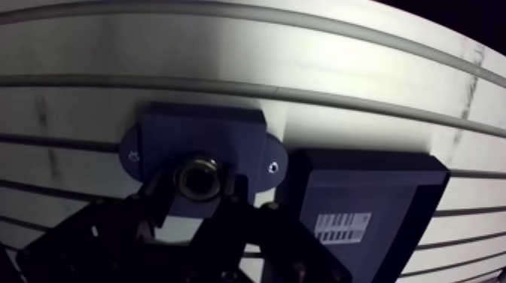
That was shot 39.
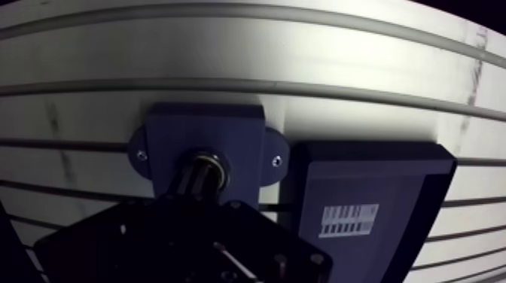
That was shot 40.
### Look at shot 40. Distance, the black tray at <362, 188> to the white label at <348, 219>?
Around 3.4 cm.

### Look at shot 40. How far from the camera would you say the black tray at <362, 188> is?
Around 21.9 cm.

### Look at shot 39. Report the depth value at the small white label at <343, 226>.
Around 23.5 cm.

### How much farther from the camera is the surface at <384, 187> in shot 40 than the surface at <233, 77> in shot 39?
4.1 cm.

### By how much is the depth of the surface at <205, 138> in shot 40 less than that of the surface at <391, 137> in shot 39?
2.8 cm.

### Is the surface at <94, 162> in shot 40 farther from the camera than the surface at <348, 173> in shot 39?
Yes.

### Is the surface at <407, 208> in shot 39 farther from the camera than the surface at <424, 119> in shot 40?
Yes.

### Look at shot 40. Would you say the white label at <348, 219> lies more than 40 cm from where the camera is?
No.

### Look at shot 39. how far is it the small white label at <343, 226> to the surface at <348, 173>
Around 7.7 cm.

